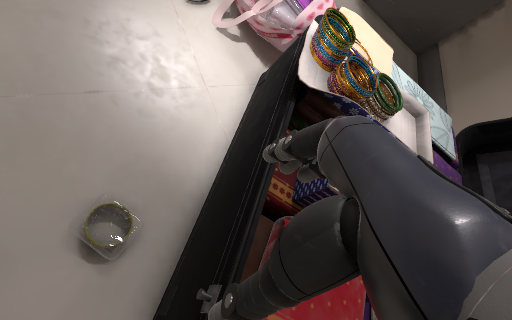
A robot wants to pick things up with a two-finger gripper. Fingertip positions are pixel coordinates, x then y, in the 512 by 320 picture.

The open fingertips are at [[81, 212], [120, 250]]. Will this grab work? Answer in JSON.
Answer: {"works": true}

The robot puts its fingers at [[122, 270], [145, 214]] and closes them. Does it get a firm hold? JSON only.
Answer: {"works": false, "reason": "slips"}

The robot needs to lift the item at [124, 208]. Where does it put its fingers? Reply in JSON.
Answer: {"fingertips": [[81, 211], [132, 242]]}

